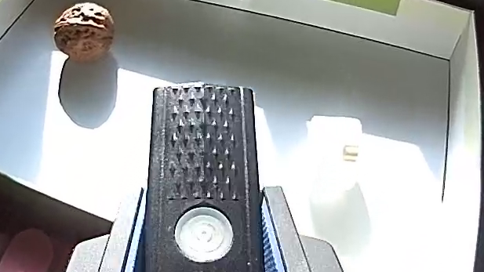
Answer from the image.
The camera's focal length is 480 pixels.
Should someone behind the camera, looking the same way, grab the walnut with their left or right hand to avoid reaching across their body?
A: left
B: right
A
Suppose someone pokes the walnut so it slides right in the picture; does it go away from the centre or toward the centre of the frame?
A: toward the centre
B: away from the centre
A
